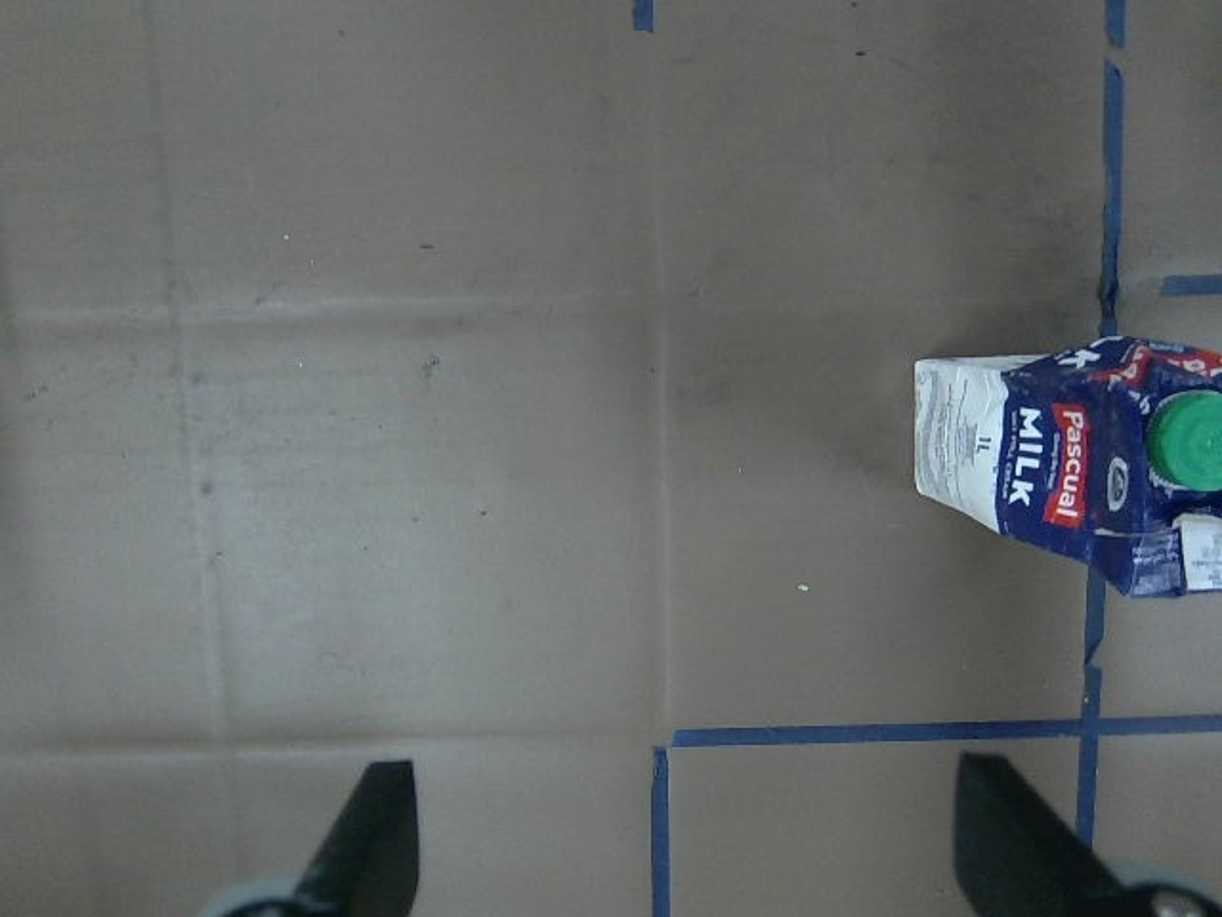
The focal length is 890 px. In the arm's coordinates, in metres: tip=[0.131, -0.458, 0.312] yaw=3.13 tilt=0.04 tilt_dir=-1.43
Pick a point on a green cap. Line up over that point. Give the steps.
Green cap: pixel (1186, 428)
Going straight down, the gripper lands at: (646, 532)
Gap right in the picture ≈ 0.165 m
Gap up in the picture ≈ 0.057 m
Picture right, in the arm's axes = (cos(yaw), sin(yaw)) = (cos(3.13), sin(3.13)) = (-1.000, 0.012)
Picture up, in the arm's axes = (-sin(yaw), cos(yaw)) = (-0.012, -1.000)
Move = gap right · picture right + gap up · picture up = 0.165 · (-1.000, 0.012) + 0.057 · (-0.012, -1.000) = (-0.166, -0.055) m
Goal = tip + move = (0.131, -0.458) + (-0.166, -0.055) = (-0.035, -0.513) m
Distance to move = √((-0.166)² + (-0.055)²) = 0.175 m
Lined up before the move (within 0.02 m)? 0.175 ≥ 0.02, so no
